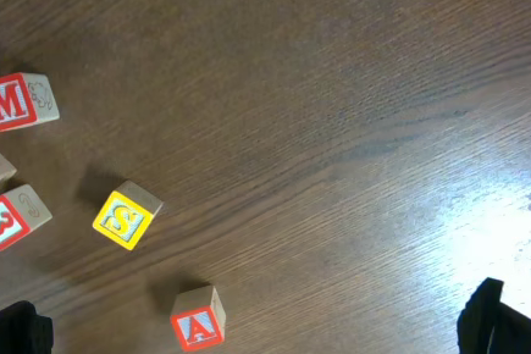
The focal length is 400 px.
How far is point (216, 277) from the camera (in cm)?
29.8
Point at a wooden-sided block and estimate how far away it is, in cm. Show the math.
Position in the image: (198, 317)
Edges: (190, 290), (206, 347)
Apparent size = sqrt((206 - 190)^2 + (347 - 290)^2) = 59 px
True size ≈ 4.1 cm
Distance = focal length * true size / apparent size = 400 * 4.1 / 59 = 27.8 cm
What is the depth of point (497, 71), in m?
0.258
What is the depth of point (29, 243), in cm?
29.5
